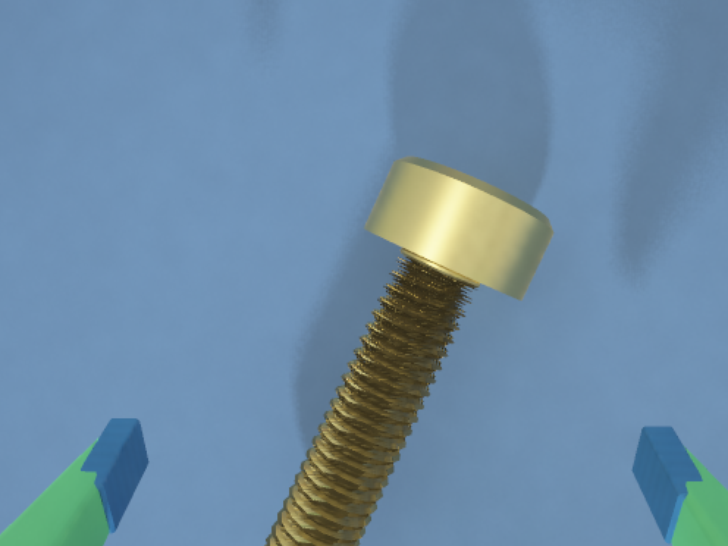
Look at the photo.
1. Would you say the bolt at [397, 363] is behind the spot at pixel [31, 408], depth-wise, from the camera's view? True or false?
False
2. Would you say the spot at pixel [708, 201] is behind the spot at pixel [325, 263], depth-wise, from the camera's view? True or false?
False
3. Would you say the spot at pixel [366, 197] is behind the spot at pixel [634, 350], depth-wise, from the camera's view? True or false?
True
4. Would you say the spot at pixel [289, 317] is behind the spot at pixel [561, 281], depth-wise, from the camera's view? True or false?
True
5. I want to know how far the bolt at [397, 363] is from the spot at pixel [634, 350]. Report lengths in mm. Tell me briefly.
~53 mm
